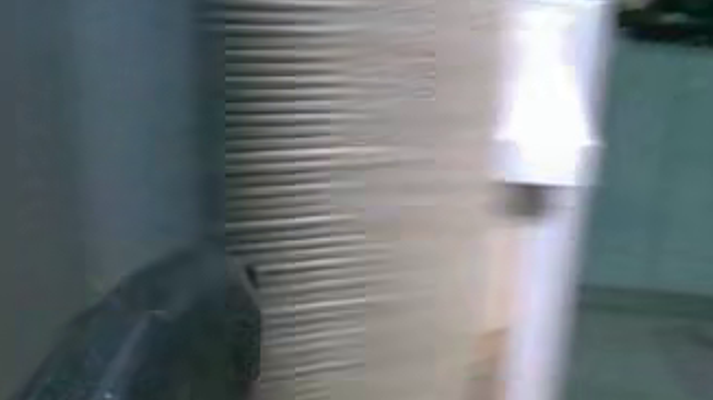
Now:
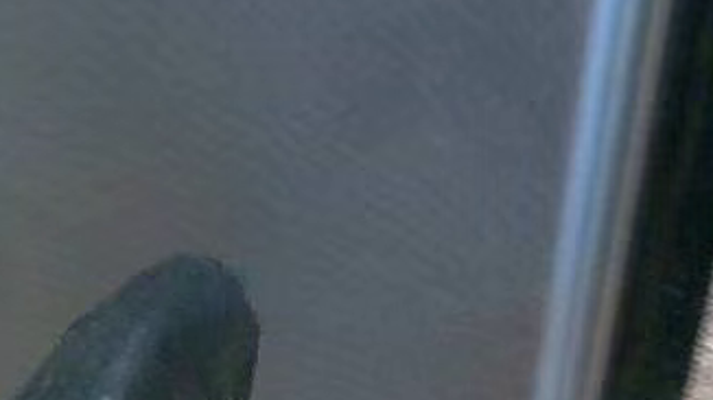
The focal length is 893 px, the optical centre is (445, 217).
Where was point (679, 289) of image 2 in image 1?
hidden
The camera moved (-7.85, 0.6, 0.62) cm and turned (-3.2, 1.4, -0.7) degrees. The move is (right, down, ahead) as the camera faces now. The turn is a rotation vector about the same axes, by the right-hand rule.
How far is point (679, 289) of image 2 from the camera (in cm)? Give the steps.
Same point in image 1: hidden, so can't triangulate
Estimated depth ≈ 12.9 cm
